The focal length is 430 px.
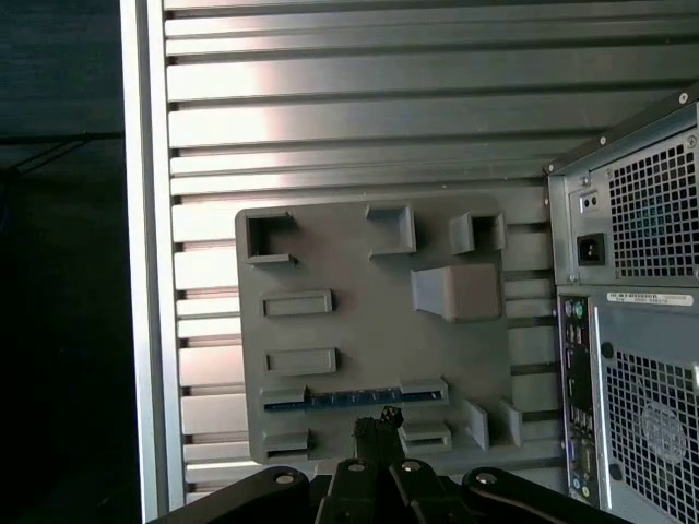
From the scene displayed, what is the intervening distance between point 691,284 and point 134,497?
4.399ft

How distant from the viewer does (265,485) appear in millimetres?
103

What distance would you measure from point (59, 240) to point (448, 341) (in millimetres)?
1208

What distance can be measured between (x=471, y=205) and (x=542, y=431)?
0.199 metres

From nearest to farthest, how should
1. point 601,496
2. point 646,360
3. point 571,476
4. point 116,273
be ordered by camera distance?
point 646,360, point 601,496, point 571,476, point 116,273

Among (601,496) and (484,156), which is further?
(484,156)

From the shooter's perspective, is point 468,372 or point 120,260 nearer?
point 468,372

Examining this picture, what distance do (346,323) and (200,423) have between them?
147 millimetres

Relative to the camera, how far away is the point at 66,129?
3.924 feet

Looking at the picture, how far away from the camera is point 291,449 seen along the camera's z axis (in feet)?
1.075

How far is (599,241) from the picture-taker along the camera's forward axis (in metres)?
0.314

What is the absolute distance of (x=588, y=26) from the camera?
14.67 inches

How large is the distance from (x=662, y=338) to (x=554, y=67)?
0.822 feet

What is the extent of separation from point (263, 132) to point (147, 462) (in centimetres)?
29.0

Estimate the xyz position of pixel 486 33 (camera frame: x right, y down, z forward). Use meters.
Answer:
(0.120, -0.203, 0.371)

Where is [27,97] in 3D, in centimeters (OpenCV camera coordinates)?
(-90.0, -47.9, 120.4)

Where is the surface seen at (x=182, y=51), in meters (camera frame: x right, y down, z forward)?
(-0.141, -0.185, 0.367)

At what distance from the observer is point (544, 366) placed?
0.366 metres

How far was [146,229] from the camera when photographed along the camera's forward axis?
36.1 centimetres

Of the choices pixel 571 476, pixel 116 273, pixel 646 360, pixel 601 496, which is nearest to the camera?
pixel 646 360

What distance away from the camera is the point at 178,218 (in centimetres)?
36.2

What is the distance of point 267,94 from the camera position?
14.43 inches

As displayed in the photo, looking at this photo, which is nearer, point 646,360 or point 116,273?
point 646,360
